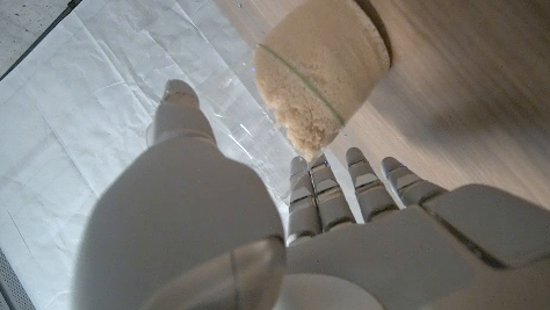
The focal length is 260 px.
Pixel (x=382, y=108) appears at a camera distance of 20.0 centimetres.
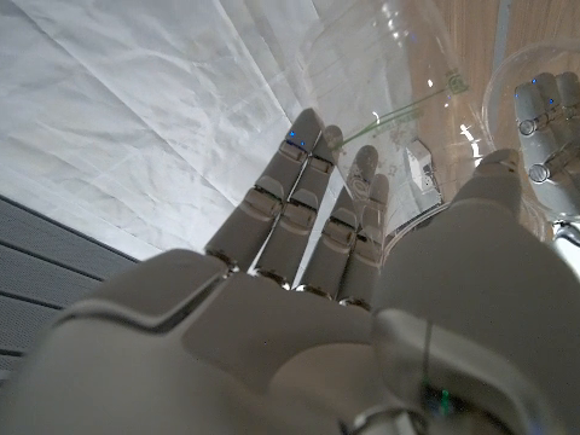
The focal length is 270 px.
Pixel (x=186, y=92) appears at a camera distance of 54.7 centimetres.
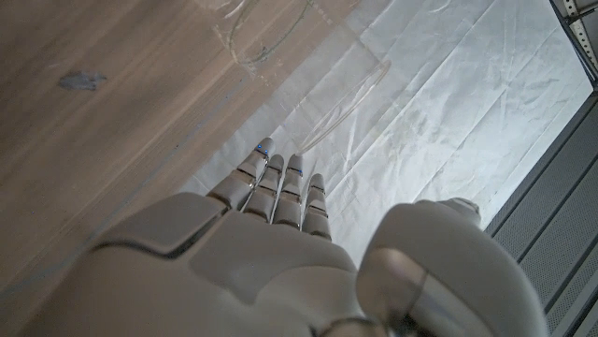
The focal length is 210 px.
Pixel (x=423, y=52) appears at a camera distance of 67.3 centimetres.
